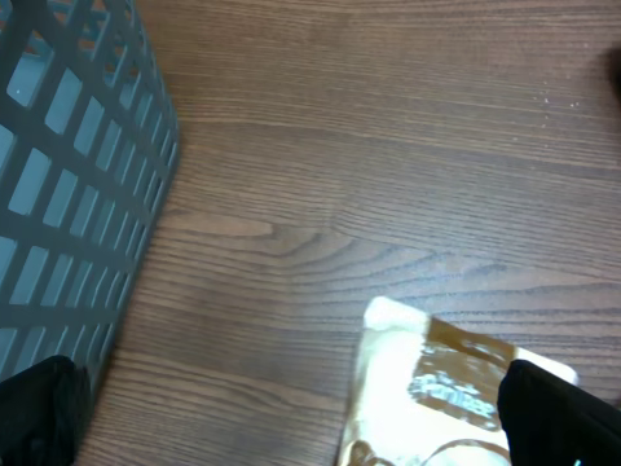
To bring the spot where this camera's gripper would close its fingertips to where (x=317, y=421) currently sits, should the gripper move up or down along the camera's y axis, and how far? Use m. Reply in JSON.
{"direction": "down", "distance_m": 0.107}

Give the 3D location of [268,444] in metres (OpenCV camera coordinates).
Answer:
(-0.032, 0.158, 0.311)

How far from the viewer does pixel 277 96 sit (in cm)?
37.6

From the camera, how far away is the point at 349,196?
0.354 meters

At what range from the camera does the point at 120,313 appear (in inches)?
12.19

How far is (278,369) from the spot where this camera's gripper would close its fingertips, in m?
0.240

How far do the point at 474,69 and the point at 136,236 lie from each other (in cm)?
31.8

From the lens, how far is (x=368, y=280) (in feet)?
1.109

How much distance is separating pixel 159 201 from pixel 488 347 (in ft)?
0.918

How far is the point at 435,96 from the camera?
0.373 metres

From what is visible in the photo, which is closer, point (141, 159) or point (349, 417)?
point (141, 159)

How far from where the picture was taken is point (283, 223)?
349 mm

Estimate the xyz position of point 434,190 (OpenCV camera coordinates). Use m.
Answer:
(0.101, -0.035, 0.354)

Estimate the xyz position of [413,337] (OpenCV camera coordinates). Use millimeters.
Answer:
(78, 80, 327)

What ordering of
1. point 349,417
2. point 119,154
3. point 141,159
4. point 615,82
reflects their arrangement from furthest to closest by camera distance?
point 615,82
point 349,417
point 141,159
point 119,154

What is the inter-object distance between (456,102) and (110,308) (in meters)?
0.323

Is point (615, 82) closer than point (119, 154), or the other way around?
point (119, 154)

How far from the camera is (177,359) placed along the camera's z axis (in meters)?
0.325

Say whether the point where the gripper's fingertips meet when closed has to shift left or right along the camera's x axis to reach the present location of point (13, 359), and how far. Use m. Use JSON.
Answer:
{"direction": "left", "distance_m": 0.131}

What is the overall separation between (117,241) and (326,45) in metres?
0.256

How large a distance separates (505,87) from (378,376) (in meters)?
0.267

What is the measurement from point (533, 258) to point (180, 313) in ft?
0.930

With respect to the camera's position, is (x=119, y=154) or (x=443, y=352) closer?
(x=119, y=154)

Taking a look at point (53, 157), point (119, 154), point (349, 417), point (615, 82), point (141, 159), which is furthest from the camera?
point (615, 82)

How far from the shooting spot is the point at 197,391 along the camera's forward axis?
32.0 cm

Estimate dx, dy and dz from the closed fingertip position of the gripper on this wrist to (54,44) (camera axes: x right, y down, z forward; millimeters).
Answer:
(-97, -111, 69)

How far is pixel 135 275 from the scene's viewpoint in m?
0.320
